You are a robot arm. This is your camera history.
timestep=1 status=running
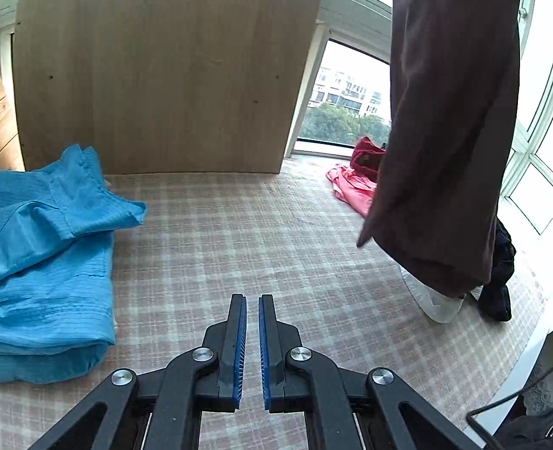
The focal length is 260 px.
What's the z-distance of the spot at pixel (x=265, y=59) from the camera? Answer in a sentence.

It's 0.395 m away.

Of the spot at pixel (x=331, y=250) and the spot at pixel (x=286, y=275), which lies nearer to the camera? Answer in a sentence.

That would be the spot at pixel (x=286, y=275).

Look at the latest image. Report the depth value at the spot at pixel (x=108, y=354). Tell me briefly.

0.215 m or so.

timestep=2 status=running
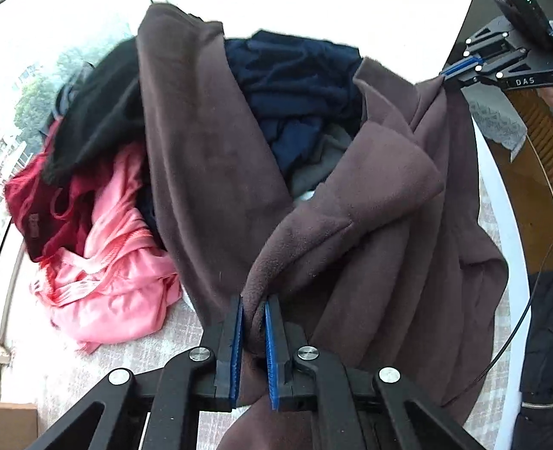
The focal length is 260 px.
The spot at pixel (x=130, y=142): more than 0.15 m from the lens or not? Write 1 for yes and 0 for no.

1

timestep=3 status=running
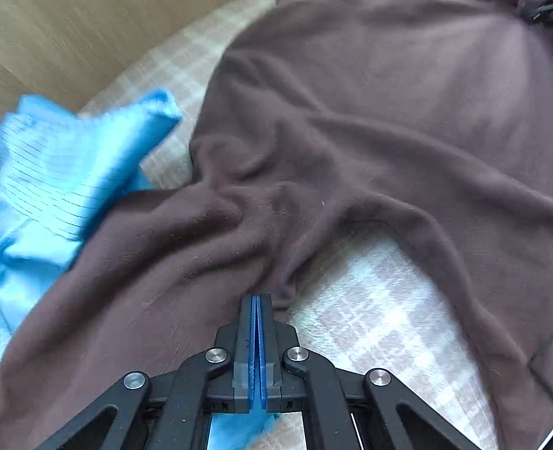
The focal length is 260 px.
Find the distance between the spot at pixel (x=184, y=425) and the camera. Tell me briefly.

0.045 m.

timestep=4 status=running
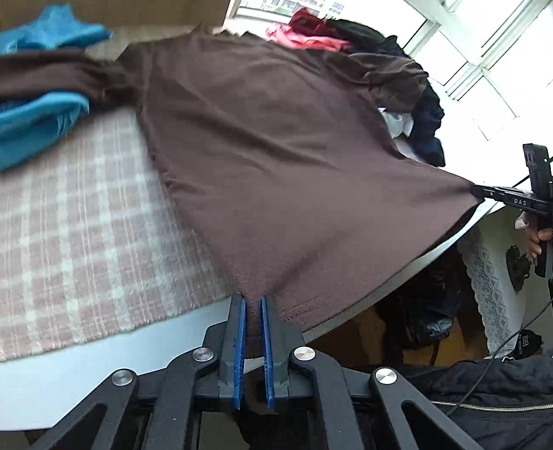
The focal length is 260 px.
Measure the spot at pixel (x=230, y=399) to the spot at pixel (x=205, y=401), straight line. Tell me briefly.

Somewhere around 0.008 m.

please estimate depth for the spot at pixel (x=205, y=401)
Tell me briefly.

Estimated at 0.061 m.

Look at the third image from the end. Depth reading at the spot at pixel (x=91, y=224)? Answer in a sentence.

It's roughly 0.218 m from the lens.

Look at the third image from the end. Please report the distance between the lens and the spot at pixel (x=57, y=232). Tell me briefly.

Looks like 0.207 m.

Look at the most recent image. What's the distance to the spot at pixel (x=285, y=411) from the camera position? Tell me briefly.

Maybe 0.064 m.

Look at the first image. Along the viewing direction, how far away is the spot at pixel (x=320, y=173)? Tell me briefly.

0.608 m.

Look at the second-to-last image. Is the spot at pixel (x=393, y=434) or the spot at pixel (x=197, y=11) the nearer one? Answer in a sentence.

The spot at pixel (x=393, y=434) is closer.

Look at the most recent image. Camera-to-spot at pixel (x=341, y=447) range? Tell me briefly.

Looks like 0.041 m.

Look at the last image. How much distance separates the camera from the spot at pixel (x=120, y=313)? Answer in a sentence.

It's about 0.182 m away.

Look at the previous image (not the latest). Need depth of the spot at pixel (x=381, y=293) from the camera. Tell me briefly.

0.161 m.

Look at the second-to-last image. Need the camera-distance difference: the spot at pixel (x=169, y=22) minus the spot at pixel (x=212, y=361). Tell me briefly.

Approximately 0.202 m.

